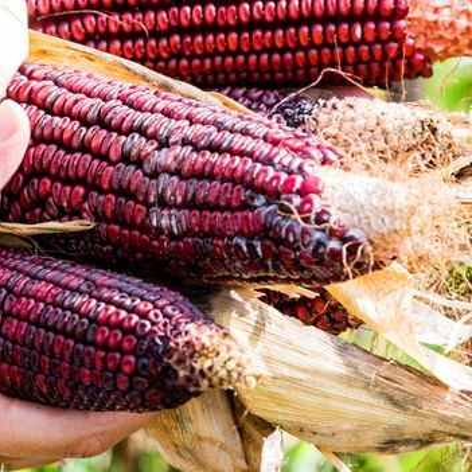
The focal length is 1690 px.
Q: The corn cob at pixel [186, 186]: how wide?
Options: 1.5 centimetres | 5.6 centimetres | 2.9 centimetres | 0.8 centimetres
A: 5.6 centimetres
